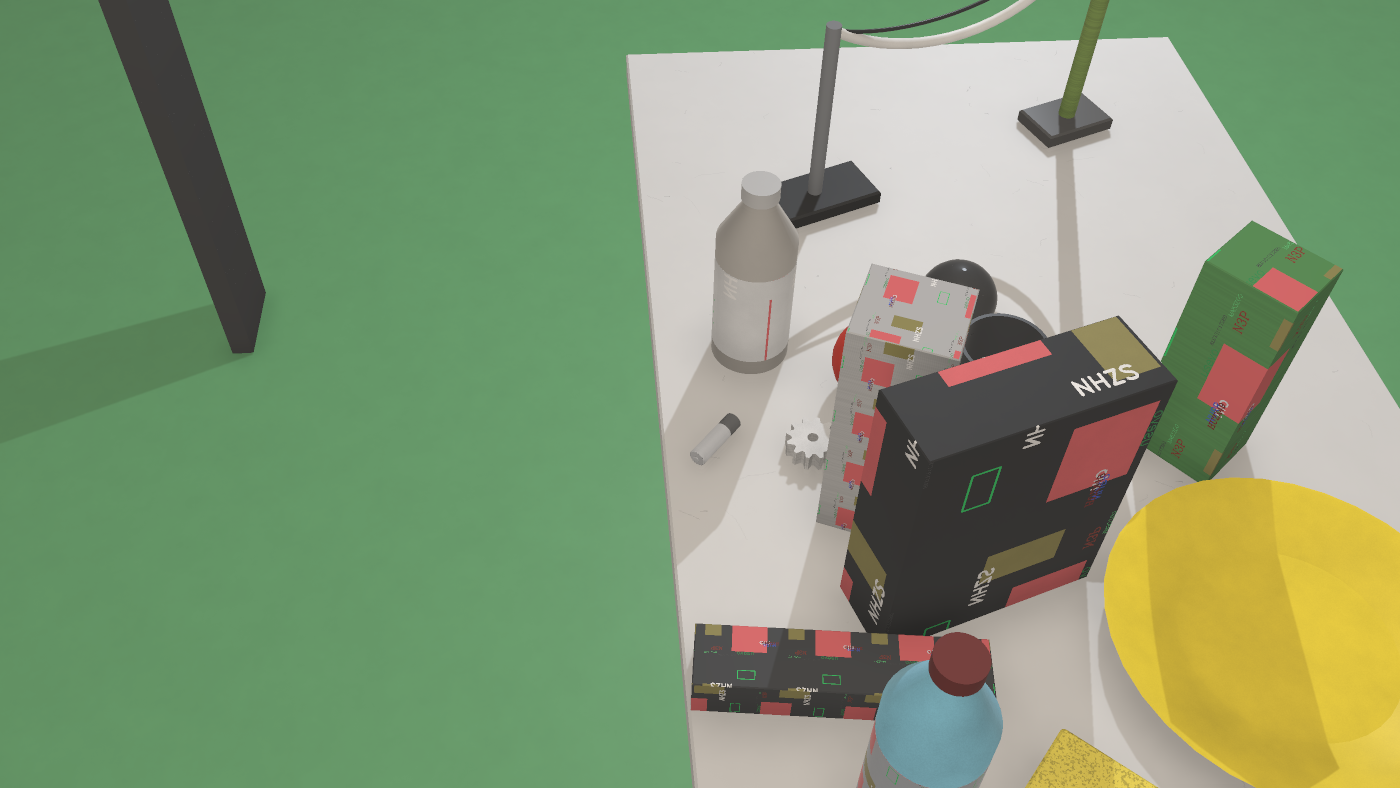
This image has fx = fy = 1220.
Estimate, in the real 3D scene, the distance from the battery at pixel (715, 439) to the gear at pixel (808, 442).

Around 7.3 centimeters, point to point.

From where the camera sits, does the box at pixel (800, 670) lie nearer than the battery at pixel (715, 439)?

Yep.

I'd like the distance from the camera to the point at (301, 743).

Close to 174.3 centimeters.

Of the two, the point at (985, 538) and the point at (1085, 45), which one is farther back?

That would be the point at (1085, 45).

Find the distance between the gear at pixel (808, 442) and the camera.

That's 96.3 centimeters.

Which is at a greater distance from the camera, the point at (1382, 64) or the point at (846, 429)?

The point at (1382, 64) is further.

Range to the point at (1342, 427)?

Close to 100.6 centimeters.

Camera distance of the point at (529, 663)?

183.5 centimeters or so.

